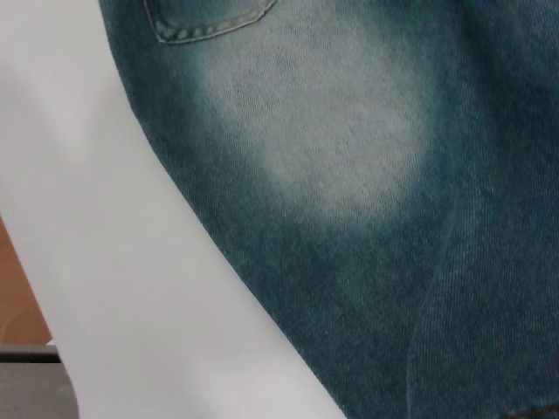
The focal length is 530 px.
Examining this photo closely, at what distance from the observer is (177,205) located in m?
0.271

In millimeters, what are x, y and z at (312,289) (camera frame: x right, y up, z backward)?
(12, -35, -236)

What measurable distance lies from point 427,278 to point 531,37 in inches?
4.18

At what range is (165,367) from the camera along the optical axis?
0.823ft

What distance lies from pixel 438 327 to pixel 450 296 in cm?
1.3

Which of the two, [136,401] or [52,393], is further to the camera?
[52,393]

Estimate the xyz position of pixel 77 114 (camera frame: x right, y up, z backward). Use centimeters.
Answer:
(-12.1, 5.6, -31.1)

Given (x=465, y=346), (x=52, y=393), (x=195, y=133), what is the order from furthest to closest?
(x=52, y=393), (x=195, y=133), (x=465, y=346)

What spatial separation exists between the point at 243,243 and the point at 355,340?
0.070 meters

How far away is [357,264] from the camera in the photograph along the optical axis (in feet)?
0.760

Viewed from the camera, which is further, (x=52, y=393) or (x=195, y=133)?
(x=52, y=393)

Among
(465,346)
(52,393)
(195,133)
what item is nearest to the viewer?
(465,346)

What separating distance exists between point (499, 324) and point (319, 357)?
2.91 inches

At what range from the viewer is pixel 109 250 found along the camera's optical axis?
279 millimetres

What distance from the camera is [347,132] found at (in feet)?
0.812

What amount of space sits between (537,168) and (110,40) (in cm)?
23.6

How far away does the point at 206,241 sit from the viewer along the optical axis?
10.25 inches

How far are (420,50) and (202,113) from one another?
113 millimetres

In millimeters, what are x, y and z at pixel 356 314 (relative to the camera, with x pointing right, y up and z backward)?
(30, -44, -226)

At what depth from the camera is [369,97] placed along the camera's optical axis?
0.248 meters

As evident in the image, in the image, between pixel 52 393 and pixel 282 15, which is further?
pixel 52 393

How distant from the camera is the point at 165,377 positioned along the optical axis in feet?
0.819

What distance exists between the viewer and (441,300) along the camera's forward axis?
8.14 inches
